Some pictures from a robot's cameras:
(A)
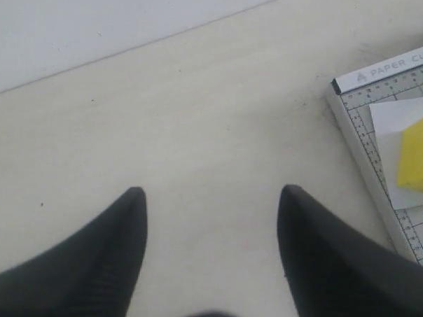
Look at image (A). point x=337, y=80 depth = 36.4cm
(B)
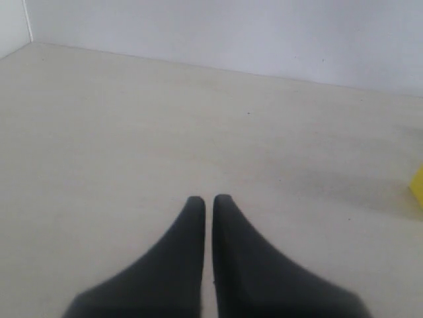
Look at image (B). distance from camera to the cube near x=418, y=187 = 40.6cm
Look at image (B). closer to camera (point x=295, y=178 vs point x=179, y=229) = Point x=179, y=229
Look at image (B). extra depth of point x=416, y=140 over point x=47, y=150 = 8.9cm
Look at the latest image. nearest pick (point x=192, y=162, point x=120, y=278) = Point x=120, y=278
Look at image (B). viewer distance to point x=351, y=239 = 34.4cm
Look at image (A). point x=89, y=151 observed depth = 44.7cm
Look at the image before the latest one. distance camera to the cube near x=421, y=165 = 30.1cm
